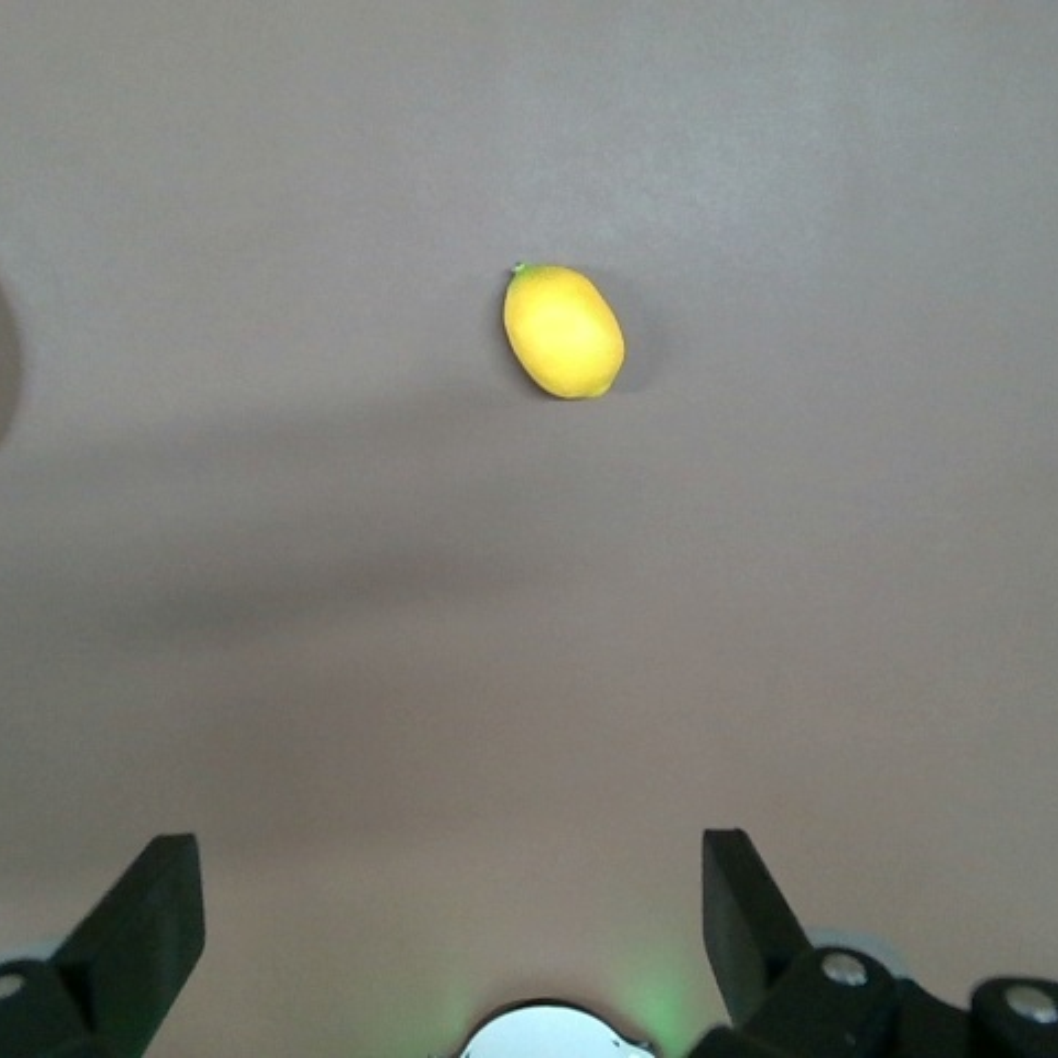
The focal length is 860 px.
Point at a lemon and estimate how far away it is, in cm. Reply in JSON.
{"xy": [560, 325], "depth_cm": 50.0}
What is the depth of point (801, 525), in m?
0.587
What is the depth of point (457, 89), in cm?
51.3
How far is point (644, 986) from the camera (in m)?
0.698
